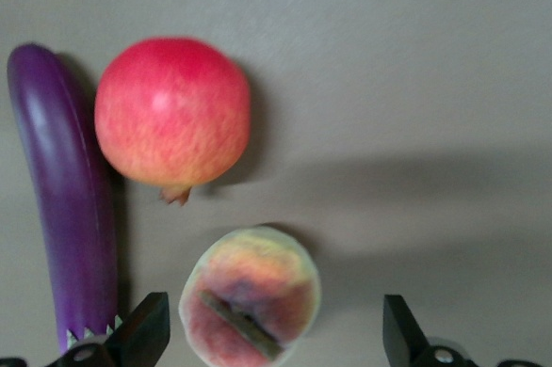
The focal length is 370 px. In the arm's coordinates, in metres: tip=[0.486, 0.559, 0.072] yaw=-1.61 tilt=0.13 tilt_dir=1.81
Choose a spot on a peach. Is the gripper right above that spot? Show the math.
Peach: at (250, 301)
Spot straight below the gripper: (285, 286)
Gap right in the image ≈ -0.018 m
Gap up in the image ≈ -0.007 m
Image right, in the arm's axes = (cos(yaw), sin(yaw)) = (cos(-1.61), sin(-1.61)) = (-0.039, -0.999)
Image up, in the arm's axes = (-sin(yaw), cos(yaw)) = (0.999, -0.039)
Move = gap right · image right + gap up · image up = -0.018 · (-0.039, -0.999) + (-0.007) · (0.999, -0.039) = (-0.006, 0.018) m
Target = tip + move = (0.486, 0.559) + (-0.006, 0.018) = (0.480, 0.577) m
Distance to move = √((-0.006)² + 0.018²) = 0.019 m
Lined up (within 0.02 m)? 0.019 < 0.02, so yes
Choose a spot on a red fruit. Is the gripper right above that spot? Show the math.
Red fruit: at (172, 115)
Spot straight below the gripper: (285, 286)
Gap right in the image ≈ -0.045 m
Gap up in the image ≈ 0.084 m
Image right, in the arm's axes = (cos(yaw), sin(yaw)) = (cos(-1.61), sin(-1.61)) = (-0.039, -0.999)
Image up, in the arm's axes = (-sin(yaw), cos(yaw)) = (0.999, -0.039)
Move = gap right · image right + gap up · image up = -0.045 · (-0.039, -0.999) + 0.084 · (0.999, -0.039) = (0.086, 0.042) m
Target = tip + move = (0.486, 0.559) + (0.086, 0.042) = (0.572, 0.601) m
Distance to move = √(0.086² + 0.042²) = 0.096 m
Lined up (within 0.02 m)? 0.096 ≥ 0.02, so no
